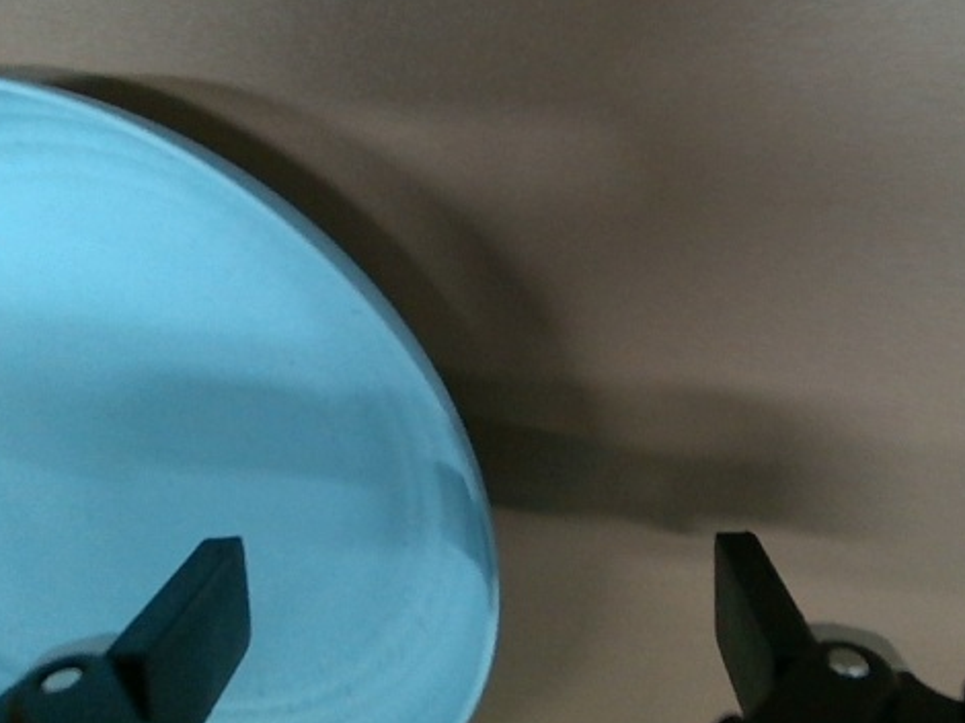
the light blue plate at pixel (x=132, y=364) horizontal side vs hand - left
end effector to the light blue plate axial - 0.018 m
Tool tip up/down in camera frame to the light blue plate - up
